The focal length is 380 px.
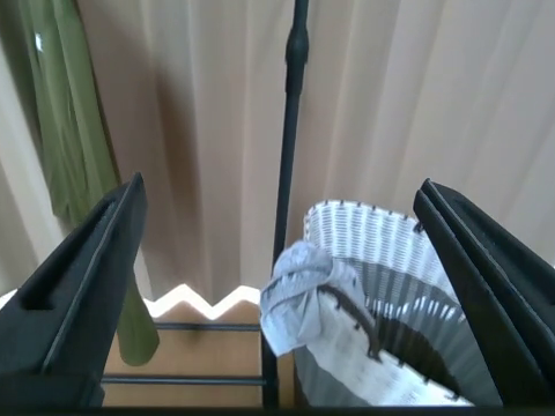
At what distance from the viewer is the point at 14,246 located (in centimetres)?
84.5

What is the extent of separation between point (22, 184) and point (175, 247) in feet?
1.291

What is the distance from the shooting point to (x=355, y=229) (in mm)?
866

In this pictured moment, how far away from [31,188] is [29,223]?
0.103m

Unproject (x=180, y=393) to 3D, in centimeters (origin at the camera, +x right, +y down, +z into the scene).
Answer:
(-22.4, 43.0, 85.4)

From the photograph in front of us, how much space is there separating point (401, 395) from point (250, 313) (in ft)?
1.811

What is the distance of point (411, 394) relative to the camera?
531 mm

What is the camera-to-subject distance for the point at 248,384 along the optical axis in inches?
34.71

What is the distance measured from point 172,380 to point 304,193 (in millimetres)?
541

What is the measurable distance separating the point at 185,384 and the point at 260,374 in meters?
0.179

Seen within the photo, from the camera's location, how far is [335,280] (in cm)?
55.1

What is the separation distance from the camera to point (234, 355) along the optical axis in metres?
0.938

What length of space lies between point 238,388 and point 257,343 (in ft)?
0.413

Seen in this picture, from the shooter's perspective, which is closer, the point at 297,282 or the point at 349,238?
the point at 297,282

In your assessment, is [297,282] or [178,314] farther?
[178,314]

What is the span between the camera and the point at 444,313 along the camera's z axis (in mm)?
777

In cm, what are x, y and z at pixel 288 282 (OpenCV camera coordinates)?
(1.7, 12.1, 61.4)

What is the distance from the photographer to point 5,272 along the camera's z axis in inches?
38.77

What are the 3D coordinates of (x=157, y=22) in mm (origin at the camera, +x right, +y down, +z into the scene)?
(-222, -345, 680)

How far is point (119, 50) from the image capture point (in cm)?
68.6
